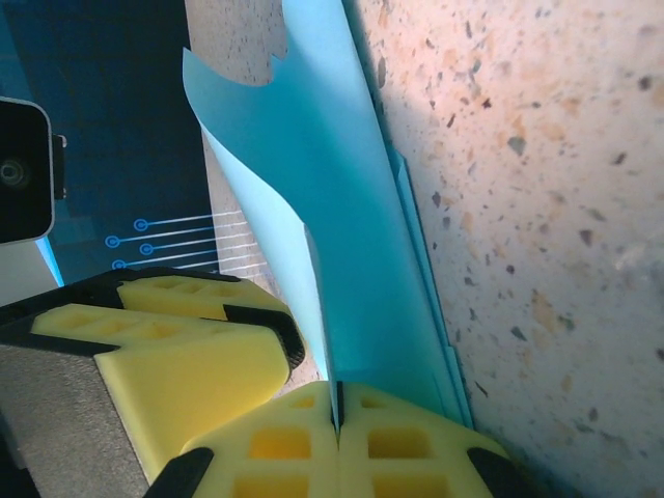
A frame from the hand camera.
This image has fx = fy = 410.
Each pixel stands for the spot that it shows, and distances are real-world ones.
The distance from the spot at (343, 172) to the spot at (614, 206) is 6 cm.
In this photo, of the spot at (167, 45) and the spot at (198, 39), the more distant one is the spot at (167, 45).
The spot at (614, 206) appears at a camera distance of 4 cm.
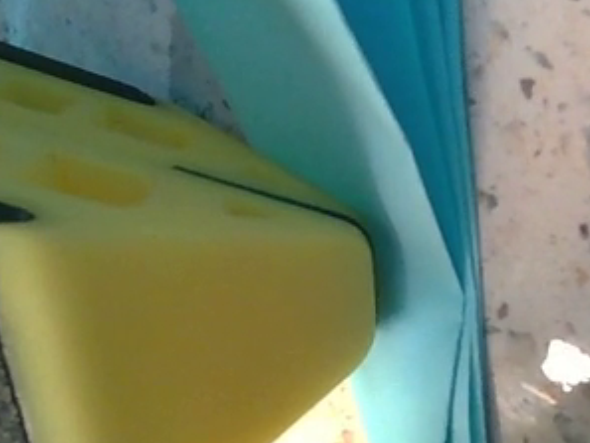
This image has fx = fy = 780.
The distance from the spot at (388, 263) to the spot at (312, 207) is 1 cm.
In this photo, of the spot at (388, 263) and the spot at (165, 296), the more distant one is the spot at (388, 263).
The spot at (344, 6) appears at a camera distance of 8 cm.
